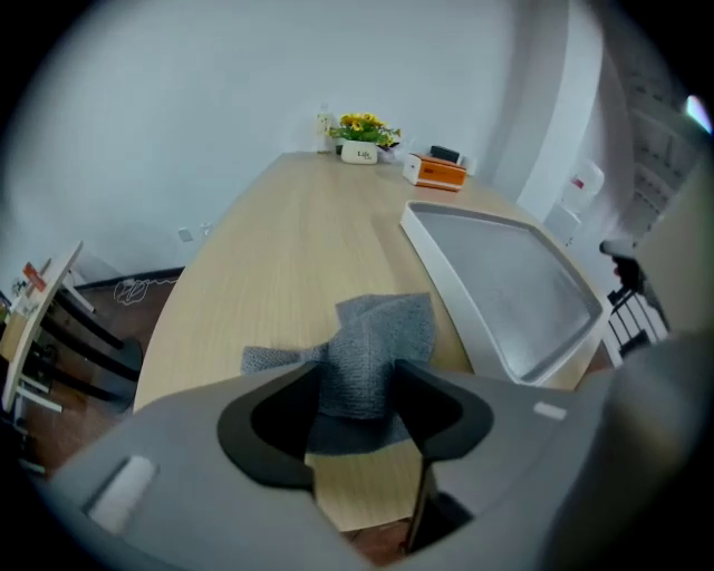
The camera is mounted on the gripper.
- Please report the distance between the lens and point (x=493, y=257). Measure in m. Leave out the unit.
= 0.20
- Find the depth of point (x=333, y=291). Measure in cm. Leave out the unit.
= 16
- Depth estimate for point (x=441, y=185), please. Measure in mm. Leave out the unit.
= 410
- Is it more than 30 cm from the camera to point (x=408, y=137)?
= Yes.
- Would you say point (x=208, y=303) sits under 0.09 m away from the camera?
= No.
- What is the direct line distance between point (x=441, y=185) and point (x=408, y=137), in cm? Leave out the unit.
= 53
